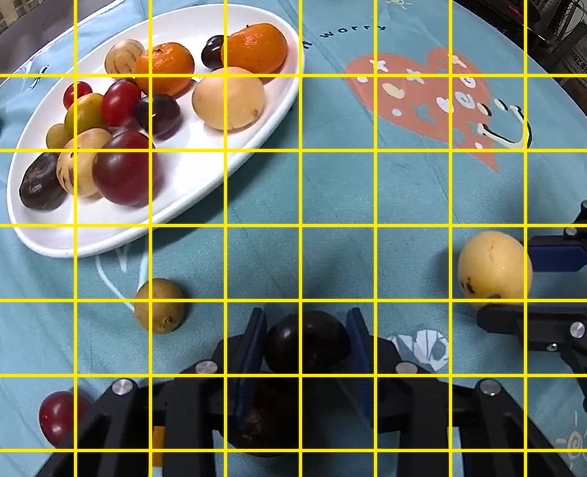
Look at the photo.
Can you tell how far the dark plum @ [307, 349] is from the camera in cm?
10.4 cm

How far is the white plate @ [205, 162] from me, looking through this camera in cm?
15.7 cm

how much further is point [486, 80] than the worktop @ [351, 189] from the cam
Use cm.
4.4 cm

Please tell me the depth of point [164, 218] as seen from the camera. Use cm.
11.6 cm

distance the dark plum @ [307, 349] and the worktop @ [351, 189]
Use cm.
9.2 cm

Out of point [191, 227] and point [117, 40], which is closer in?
Point [191, 227]

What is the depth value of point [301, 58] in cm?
15.1 cm

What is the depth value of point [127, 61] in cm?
18.2 cm

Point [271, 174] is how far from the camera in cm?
15.9 cm

